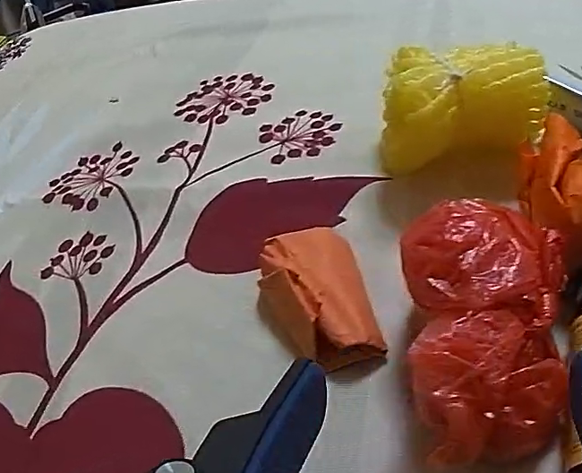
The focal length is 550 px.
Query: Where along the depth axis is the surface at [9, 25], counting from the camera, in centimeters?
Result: Approx. 164.4 centimeters.
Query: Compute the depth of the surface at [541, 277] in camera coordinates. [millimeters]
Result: Approx. 137 millimeters.
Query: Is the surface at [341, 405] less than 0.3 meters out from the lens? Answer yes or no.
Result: Yes.
